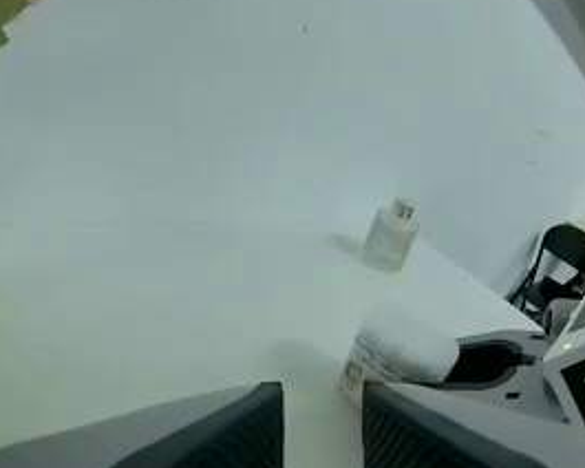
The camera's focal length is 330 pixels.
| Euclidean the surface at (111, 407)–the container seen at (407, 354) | 21 cm |
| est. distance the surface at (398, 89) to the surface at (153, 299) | 47 cm |
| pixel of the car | not in this picture |
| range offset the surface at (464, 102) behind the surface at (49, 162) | 28 cm |
